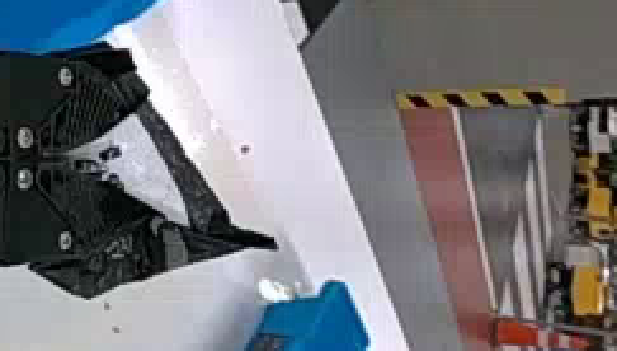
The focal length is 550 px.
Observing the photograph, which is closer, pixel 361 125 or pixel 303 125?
pixel 303 125

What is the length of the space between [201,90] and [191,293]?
0.17 metres

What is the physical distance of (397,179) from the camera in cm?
290.8

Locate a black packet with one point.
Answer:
[158,181]

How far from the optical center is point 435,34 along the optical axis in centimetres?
250.2

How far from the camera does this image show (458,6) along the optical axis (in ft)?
7.78

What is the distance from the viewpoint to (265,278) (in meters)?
0.55

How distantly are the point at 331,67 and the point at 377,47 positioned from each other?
467mm

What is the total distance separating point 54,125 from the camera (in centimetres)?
16.7

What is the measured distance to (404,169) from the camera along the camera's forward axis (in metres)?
3.00

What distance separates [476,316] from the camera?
4.40 meters

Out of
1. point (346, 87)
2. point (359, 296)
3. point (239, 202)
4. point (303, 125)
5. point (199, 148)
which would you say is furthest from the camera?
point (346, 87)

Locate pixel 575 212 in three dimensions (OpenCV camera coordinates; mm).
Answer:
(4568, 627, 9436)

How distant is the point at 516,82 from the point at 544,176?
5247 millimetres

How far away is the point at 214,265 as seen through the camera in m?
0.49

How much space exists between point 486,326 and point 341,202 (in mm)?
4429

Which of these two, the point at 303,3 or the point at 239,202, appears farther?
the point at 303,3

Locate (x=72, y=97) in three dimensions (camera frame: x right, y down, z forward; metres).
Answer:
(-0.074, -0.025, 0.172)
